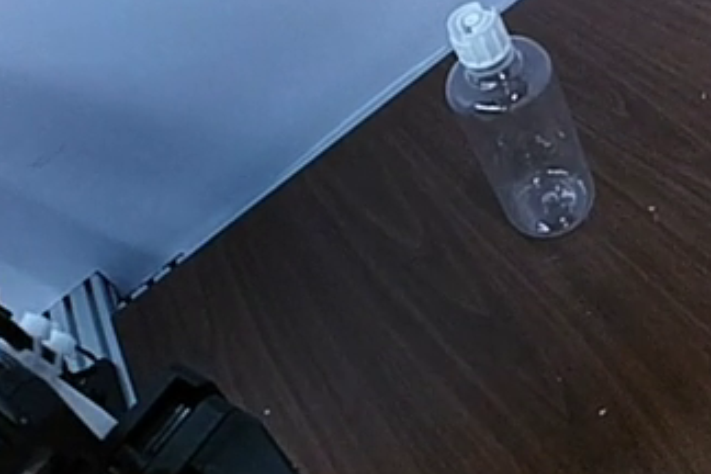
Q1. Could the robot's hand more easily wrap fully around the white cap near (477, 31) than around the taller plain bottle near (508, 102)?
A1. yes

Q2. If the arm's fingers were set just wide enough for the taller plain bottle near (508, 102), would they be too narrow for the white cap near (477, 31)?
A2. no

